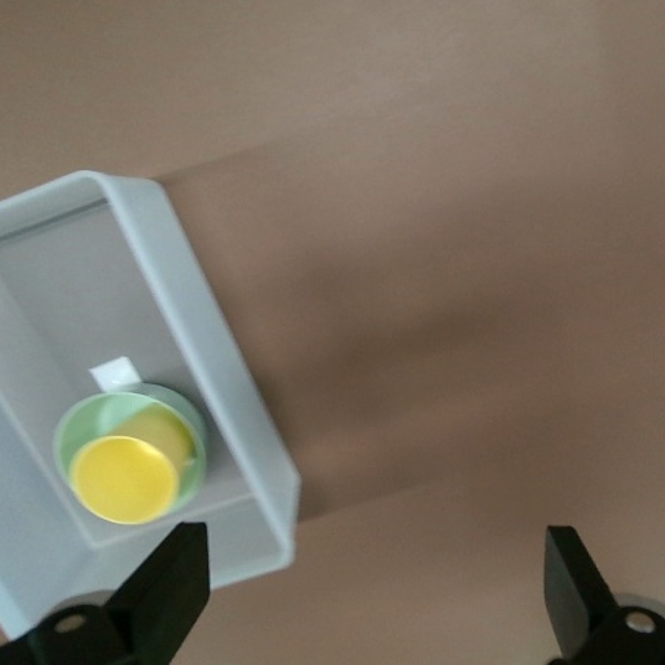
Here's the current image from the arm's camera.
Compute the lateral displacement of the cup located at 126,476 from the center of the fingertips.
Options: right: 0.20 m | left: 0.20 m
Answer: left: 0.20 m
If I wanted my jaws lined up with the bowl located at 87,427, how far would I slide sideways?
Options: left: 0.25 m | right: 0.25 m
Answer: left: 0.25 m
I need the approach-axis distance from the fingertips to the bowl located at 87,427.
Options: 0.28 m | 0.14 m | 0.56 m | 1.13 m
Answer: 0.28 m
